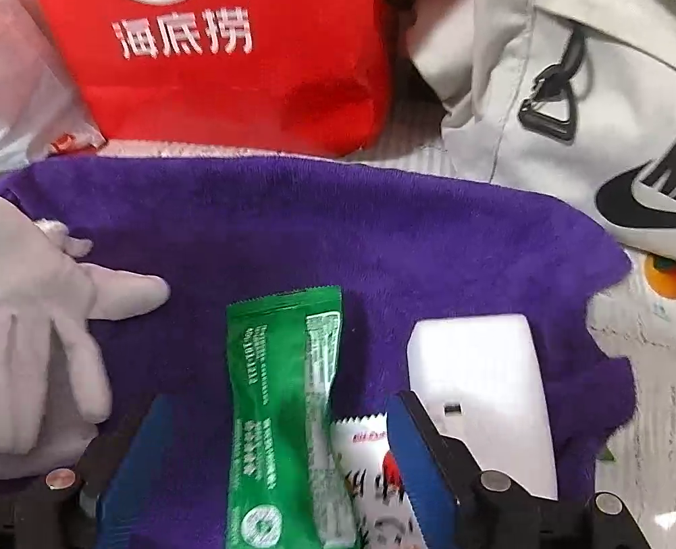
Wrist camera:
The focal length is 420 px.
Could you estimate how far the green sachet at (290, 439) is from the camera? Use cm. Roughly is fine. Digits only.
15
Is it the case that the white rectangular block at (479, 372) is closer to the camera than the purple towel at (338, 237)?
yes
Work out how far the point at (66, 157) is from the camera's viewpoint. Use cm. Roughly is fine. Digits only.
22
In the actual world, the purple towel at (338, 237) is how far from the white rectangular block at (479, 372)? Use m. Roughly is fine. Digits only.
0.10
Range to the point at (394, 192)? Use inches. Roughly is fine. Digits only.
8
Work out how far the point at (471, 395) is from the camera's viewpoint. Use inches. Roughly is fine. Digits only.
6
